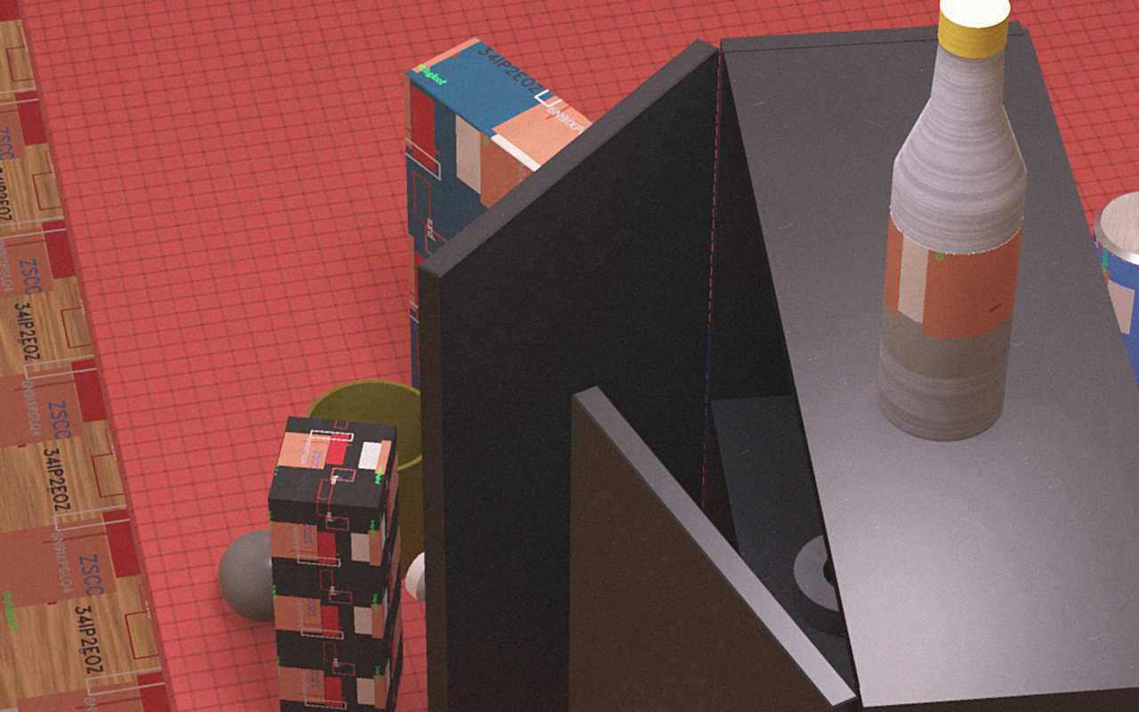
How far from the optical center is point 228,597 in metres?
2.529

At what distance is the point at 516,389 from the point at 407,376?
58.3cm

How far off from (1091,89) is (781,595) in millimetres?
844

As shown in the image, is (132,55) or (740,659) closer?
(740,659)

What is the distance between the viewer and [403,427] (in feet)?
8.441

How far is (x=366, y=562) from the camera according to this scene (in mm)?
2368

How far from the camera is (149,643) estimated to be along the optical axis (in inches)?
141.37

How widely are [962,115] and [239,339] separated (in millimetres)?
999

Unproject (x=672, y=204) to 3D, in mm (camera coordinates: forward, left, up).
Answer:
(2199, -54, 80)

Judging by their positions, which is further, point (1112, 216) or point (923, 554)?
point (1112, 216)

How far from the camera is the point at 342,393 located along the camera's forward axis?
2557 millimetres

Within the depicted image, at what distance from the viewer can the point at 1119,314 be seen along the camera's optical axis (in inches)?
105.51

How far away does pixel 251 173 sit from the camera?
287.7 cm

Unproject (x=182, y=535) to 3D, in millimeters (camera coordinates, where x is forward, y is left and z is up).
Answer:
(2610, 242, -112)

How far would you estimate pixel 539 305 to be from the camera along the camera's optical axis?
212.6 centimetres

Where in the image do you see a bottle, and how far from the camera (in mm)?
(954, 240), 1862 mm

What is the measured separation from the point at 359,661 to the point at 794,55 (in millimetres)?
486

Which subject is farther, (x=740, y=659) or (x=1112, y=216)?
(x=1112, y=216)
